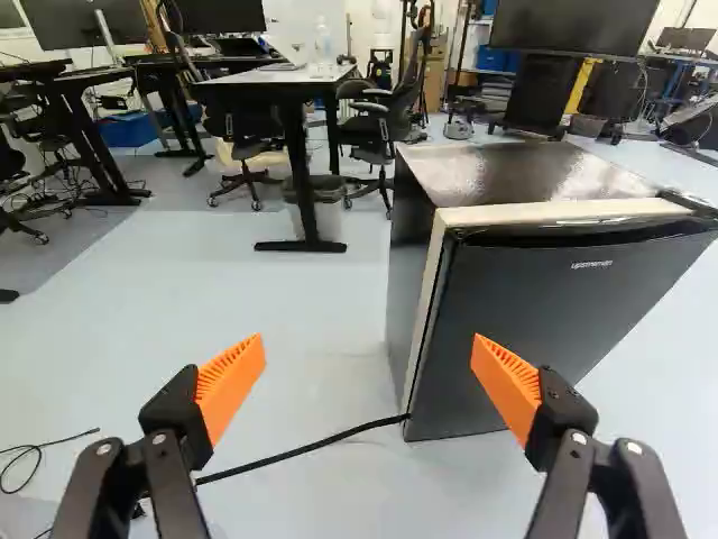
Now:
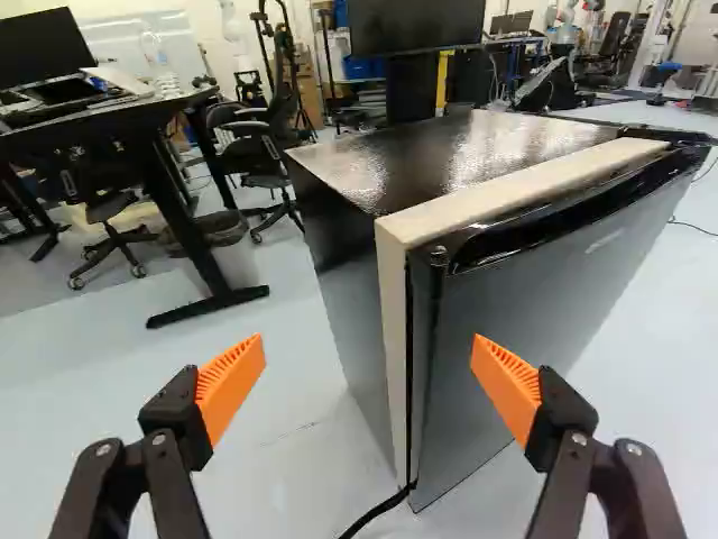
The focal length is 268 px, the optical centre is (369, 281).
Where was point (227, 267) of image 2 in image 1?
[321, 221]
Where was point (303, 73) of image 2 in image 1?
[434, 56]
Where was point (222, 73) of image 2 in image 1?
[360, 45]
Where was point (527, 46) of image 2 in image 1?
[697, 68]
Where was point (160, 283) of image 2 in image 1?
[270, 219]
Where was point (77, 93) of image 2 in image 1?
[246, 49]
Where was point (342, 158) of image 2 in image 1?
[433, 163]
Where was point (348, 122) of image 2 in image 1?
[462, 113]
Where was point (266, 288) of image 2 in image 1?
[344, 246]
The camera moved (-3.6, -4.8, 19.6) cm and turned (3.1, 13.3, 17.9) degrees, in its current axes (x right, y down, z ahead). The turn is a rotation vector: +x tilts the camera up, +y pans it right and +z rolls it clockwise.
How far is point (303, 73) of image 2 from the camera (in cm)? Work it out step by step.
In image 1: (434, 56)
Lens distortion: small
With the camera's turn undone = (434, 56) rotated by (-3.1, -13.3, -17.9) degrees = (304, 80)
Parallax in y = 80 - 73 = 7 px, too small to triangulate
Depth ≈ 399.5 cm
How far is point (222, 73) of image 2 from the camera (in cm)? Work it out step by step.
In image 1: (360, 45)
Lens distortion: small
With the camera's turn undone = (360, 45) rotated by (-3.1, -13.3, -17.9) degrees = (226, 79)
Parallax in y = 79 - 73 = 6 px, too small to triangulate
Depth ≈ 377.0 cm
